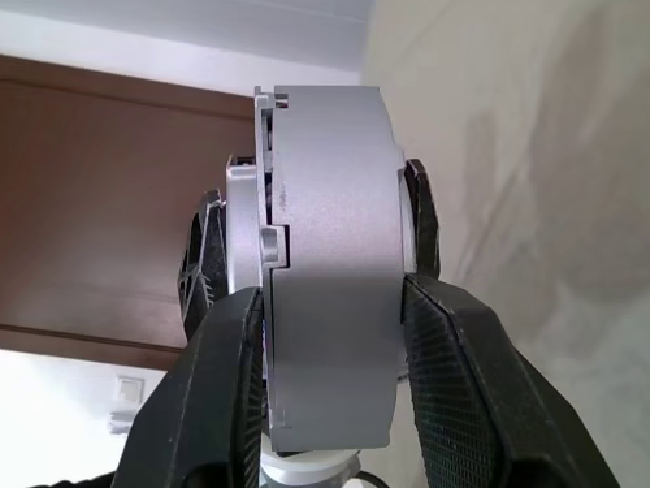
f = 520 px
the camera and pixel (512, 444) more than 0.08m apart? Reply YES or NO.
NO

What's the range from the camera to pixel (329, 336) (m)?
0.099m from the camera.

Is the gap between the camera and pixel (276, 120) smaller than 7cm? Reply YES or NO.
NO

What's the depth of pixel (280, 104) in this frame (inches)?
Looks like 4.5in.

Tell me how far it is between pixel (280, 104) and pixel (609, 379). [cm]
My estimate is 14.0cm.

